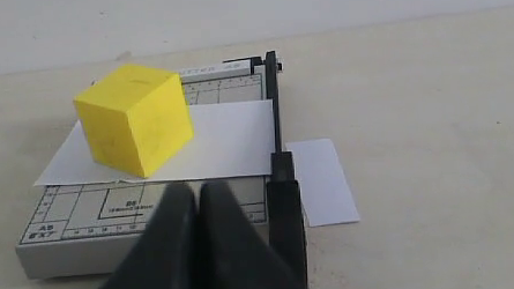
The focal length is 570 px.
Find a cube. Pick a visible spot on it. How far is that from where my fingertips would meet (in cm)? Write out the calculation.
Where the fingertips would meet: pixel (196, 220), depth ~ 12.0 cm
Cube: pixel (135, 117), depth ~ 41.5 cm
Ahead = object depth - fingertip depth = 41.5 - 12.0 = 29.5 cm
Right of the fingertips ~ -4.6 cm
Down from the fingertips ~ 0.3 cm
Straight-line distance = sqrt(ahead**2 + right**2 + down**2) = sqrt(29.5**2 + (-4.6)**2 + 0.3**2) = 29.9 cm
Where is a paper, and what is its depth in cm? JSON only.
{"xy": [232, 145], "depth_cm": 45.1}
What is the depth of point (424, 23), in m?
0.658
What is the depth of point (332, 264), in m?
0.375
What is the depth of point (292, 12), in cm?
68.8
